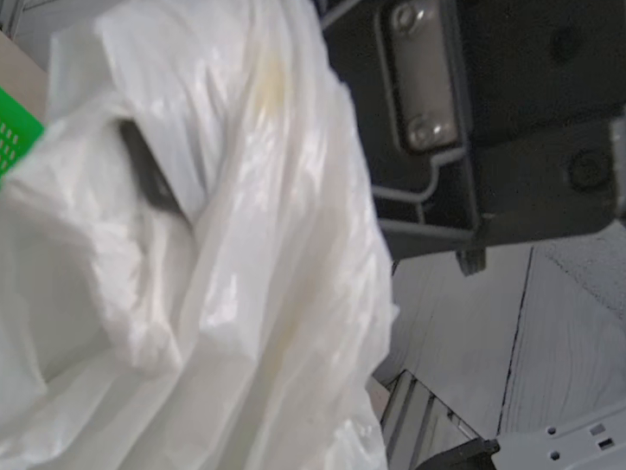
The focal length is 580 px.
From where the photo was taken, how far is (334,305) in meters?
0.095

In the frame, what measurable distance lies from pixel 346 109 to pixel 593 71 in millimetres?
57

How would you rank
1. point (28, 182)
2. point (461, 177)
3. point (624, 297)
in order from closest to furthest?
point (28, 182) → point (461, 177) → point (624, 297)

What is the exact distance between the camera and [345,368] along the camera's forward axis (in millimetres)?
95

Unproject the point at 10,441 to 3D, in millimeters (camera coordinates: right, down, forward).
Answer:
(-49, 31, 83)

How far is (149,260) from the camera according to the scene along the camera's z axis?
0.082m

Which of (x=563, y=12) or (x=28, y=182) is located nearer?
(x=28, y=182)

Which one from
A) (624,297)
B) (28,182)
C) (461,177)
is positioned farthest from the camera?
(624,297)

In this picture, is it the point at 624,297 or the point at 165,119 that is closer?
the point at 165,119

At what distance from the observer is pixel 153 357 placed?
0.079m

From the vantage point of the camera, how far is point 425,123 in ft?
0.426

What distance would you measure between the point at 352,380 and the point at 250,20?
0.055m

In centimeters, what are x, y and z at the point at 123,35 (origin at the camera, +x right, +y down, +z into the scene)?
(-2.7, -2.6, 8.1)

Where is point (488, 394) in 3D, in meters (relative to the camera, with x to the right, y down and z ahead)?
(0.216, 0.199, 0.811)

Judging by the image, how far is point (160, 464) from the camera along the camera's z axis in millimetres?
89

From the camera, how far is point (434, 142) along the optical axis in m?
0.132

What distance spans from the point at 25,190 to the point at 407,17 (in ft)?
0.280

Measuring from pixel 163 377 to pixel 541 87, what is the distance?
95 millimetres

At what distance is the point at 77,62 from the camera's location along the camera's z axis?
0.081 meters

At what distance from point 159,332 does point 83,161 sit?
0.97 inches

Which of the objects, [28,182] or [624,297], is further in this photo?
[624,297]

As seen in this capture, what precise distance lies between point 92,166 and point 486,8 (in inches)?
3.66

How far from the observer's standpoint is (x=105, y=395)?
8.7 cm
